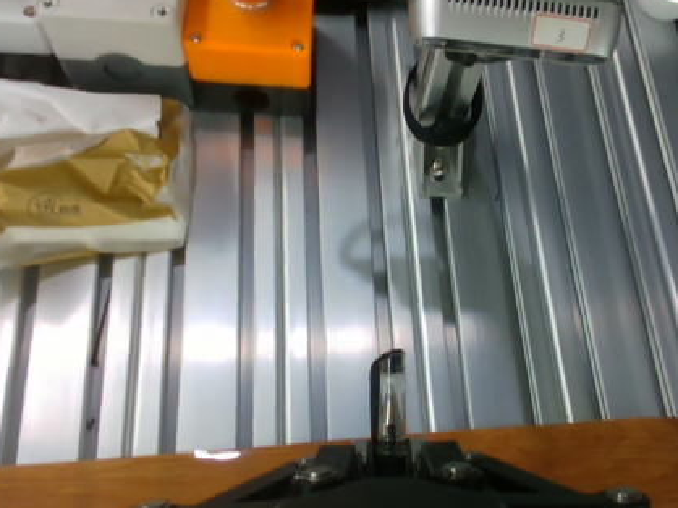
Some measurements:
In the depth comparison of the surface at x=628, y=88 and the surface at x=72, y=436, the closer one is the surface at x=72, y=436.
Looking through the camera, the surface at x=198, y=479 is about 387 millimetres away.
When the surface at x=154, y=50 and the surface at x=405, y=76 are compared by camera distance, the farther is the surface at x=405, y=76.
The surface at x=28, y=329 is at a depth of 421 millimetres.
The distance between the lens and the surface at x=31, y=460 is 392 millimetres.
